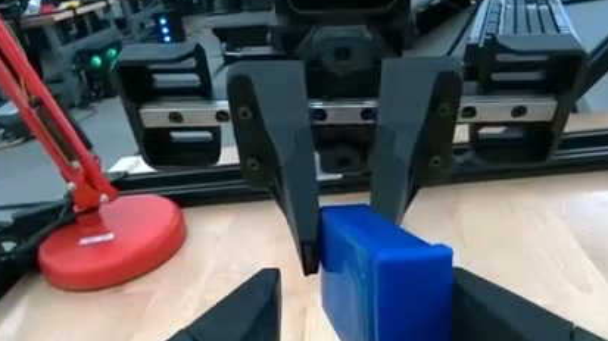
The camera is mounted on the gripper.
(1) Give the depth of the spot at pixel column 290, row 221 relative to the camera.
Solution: roughly 147 millimetres
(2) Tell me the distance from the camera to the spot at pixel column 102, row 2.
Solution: roughly 4742 millimetres
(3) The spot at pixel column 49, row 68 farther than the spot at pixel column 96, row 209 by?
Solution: roughly 3815 millimetres
